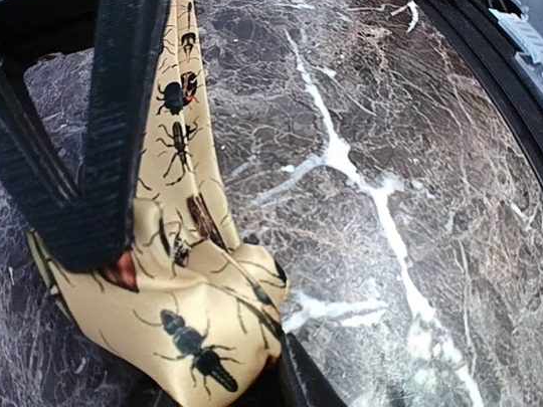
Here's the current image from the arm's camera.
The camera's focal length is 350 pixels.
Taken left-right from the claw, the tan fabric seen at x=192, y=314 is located 0.009 m left.
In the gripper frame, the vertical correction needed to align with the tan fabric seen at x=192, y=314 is 0.030 m up.
